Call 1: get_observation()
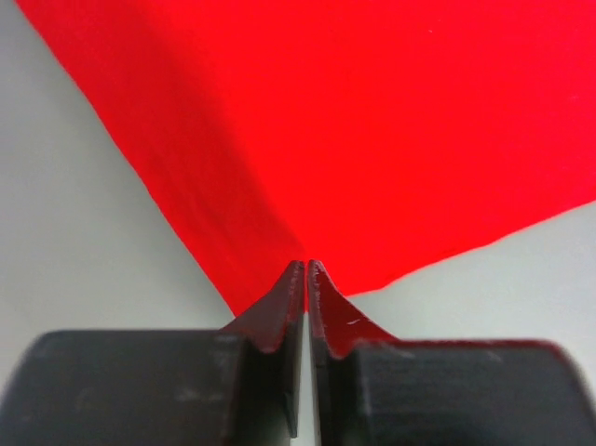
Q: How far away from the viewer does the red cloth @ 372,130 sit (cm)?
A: 14.0 centimetres
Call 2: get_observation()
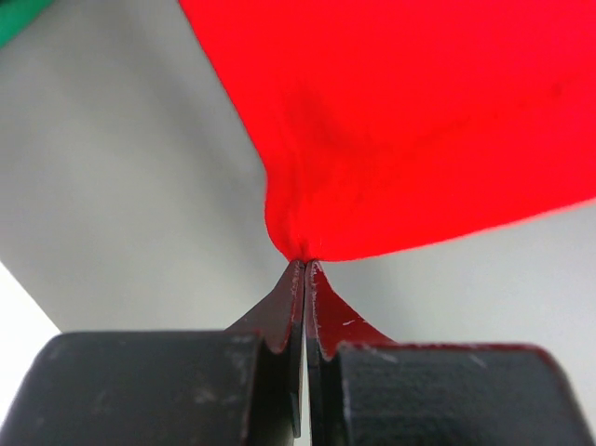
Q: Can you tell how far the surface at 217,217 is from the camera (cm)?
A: 22.6 centimetres
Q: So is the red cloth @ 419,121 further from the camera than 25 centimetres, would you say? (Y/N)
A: N
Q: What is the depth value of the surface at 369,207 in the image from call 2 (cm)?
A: 18.8 centimetres
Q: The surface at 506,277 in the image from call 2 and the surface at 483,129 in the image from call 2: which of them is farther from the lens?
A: the surface at 506,277 in the image from call 2
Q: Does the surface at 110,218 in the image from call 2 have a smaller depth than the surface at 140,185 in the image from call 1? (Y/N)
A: N
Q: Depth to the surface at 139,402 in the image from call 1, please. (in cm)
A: 3.0 centimetres
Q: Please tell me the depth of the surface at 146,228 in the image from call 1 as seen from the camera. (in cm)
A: 17.1 centimetres
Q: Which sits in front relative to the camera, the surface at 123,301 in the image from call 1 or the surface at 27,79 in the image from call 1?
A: the surface at 27,79 in the image from call 1
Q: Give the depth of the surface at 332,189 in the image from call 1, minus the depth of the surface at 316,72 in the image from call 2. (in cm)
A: -2.6 centimetres
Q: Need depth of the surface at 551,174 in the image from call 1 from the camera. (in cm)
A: 13.9 centimetres
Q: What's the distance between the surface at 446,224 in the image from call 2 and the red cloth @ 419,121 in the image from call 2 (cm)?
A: 5.6 centimetres
